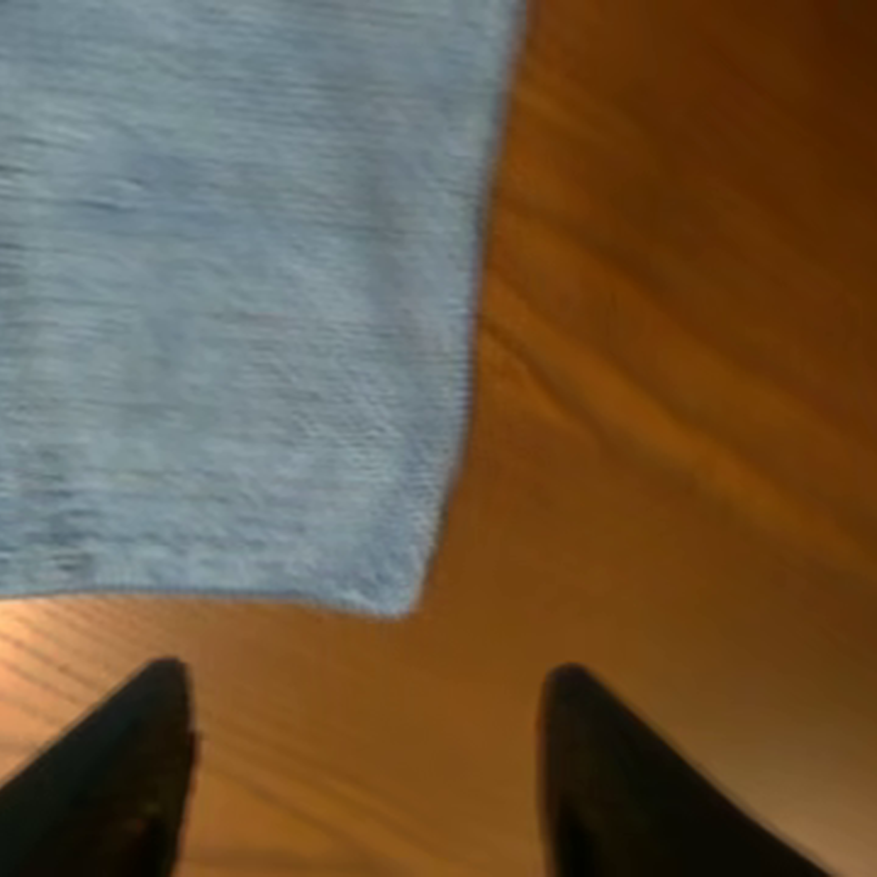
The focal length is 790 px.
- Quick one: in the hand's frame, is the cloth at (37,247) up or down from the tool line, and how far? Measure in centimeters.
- up: 2.5 centimeters
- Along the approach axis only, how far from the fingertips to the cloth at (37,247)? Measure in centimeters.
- 16.0 centimeters
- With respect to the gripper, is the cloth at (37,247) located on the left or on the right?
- left
